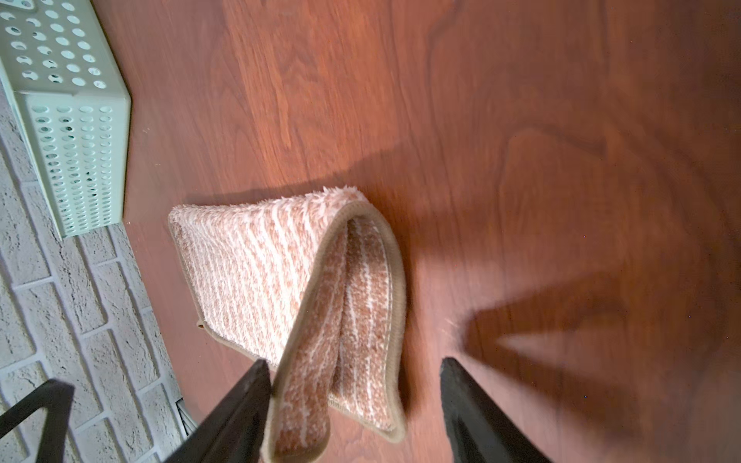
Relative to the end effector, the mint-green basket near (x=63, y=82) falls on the left.
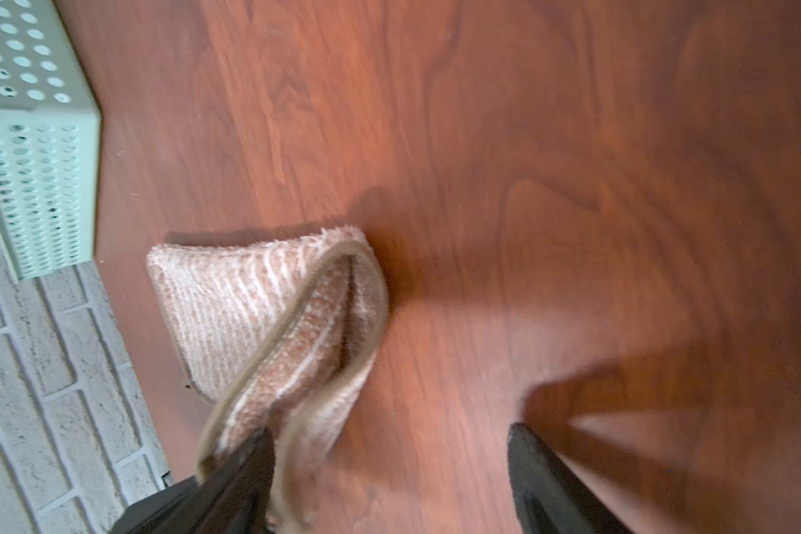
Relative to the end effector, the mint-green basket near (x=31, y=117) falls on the left.
